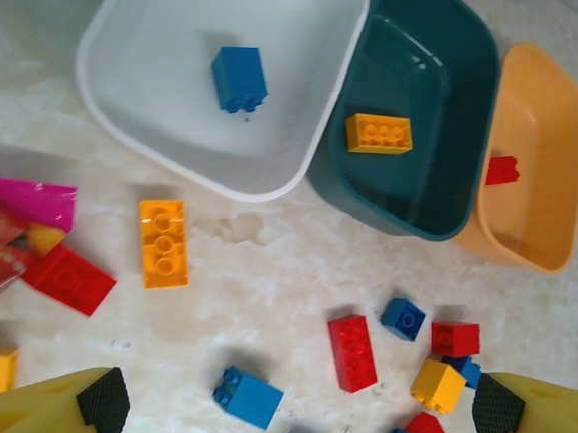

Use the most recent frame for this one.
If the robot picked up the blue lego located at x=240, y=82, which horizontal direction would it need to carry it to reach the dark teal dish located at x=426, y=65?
right
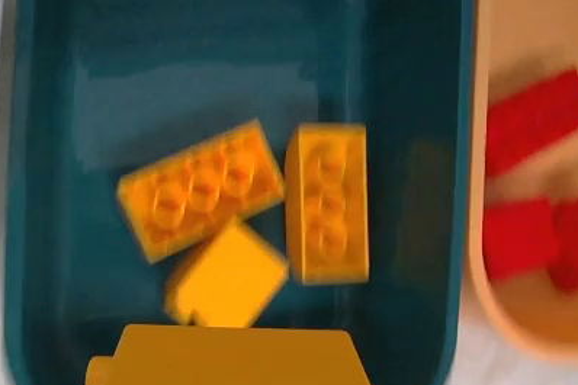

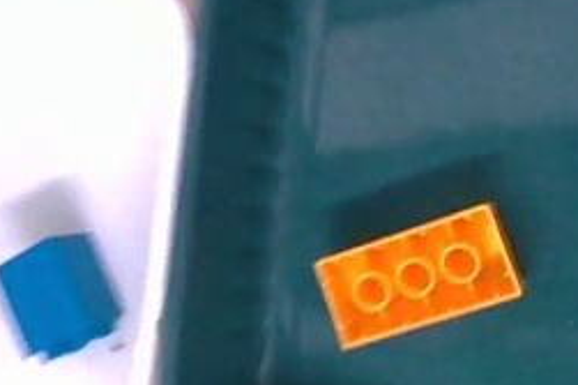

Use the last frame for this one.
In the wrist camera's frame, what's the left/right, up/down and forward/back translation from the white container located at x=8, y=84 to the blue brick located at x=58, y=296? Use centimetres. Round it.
3 right / 9 down / 5 back
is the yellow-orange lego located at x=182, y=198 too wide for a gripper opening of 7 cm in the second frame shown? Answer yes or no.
no
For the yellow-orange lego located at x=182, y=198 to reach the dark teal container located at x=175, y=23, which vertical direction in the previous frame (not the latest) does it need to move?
up
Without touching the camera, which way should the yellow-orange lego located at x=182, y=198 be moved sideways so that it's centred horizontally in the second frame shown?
right
